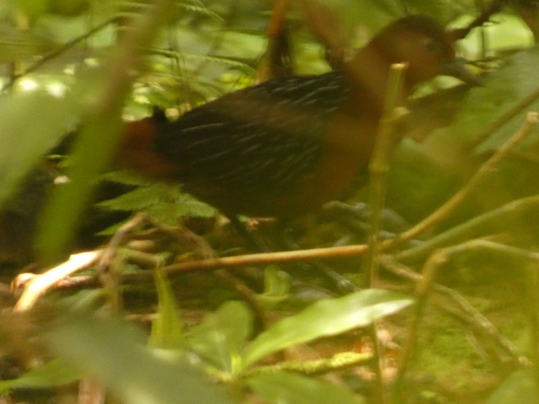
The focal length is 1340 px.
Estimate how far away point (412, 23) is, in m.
0.80
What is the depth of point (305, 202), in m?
0.77
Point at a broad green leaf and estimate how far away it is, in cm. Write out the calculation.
Pixel: (325, 321)
Opposite edges: (242, 352), (404, 296)
Size in the image = √((404 - 242)² + (352 - 296)²) = 171 px
Physical size ≈ 5.2 cm
Distance from the camera = focal length · physical size / size in the image = 1340 · 5.2 / 171 = 40.7 cm
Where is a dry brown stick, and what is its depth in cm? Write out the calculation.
Pixel: (256, 261)
Opposite edges: (124, 275), (367, 247)
Size in the image = √((367 - 124)² + (275 - 247)²) = 245 px
Physical size ≈ 9.6 cm
Distance from the camera = focal length · physical size / size in the image = 1340 · 9.6 / 245 = 52.5 cm
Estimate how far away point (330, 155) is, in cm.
76.4
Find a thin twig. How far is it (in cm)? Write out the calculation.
Pixel: (472, 182)
Opposite edges: (394, 243), (538, 118)
Size in the image = √((538 - 394)² + (243 - 118)²) = 191 px
Physical size ≈ 7.1 cm
Distance from the camera = focal length · physical size / size in the image = 1340 · 7.1 / 191 = 49.8 cm
